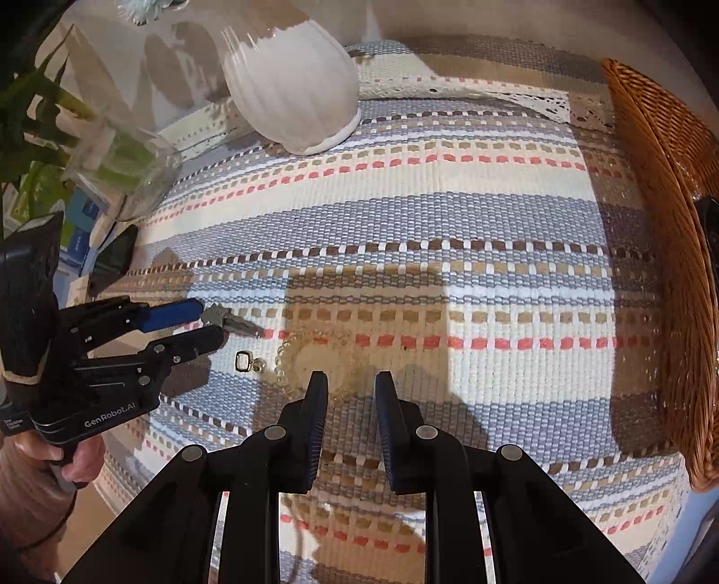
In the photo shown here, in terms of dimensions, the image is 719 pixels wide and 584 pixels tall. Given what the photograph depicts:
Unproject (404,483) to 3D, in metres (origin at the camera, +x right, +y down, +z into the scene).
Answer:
(0.014, 0.048, 0.064)

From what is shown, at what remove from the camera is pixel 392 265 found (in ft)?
0.516

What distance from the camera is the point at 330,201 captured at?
0.183 meters

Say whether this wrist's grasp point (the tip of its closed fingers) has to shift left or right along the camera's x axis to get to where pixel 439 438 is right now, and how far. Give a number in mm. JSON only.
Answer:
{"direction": "right", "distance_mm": 24}

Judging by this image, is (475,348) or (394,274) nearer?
(475,348)

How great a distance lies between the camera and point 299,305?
6.69 inches

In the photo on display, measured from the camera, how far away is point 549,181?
135mm

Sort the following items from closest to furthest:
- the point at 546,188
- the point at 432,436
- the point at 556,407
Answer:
the point at 432,436
the point at 556,407
the point at 546,188

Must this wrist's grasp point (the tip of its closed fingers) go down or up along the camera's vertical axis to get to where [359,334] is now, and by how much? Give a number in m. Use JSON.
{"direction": "up", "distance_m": 0.021}

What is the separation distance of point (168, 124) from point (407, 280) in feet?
1.316

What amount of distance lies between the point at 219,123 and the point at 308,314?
0.278m

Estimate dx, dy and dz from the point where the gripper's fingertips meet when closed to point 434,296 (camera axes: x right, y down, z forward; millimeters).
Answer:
(42, -42, 15)

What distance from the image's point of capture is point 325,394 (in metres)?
0.108

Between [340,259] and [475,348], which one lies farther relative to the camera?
[340,259]

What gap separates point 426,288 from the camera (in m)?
0.147

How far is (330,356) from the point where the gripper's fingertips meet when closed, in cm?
3.0

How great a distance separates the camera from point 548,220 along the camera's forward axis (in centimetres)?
13.1

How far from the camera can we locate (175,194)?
26.9 cm

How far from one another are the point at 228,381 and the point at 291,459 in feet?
0.415

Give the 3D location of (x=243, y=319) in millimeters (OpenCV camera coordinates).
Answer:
(-76, 9, 181)

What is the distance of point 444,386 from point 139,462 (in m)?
0.304

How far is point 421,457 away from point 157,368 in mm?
138

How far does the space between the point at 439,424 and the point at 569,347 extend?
82mm

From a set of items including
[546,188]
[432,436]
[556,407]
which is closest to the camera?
[432,436]

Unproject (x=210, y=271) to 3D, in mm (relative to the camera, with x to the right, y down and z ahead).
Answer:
(-119, -29, 207)

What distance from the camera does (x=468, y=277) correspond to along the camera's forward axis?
141 millimetres

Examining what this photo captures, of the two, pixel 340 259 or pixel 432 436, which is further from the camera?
pixel 340 259
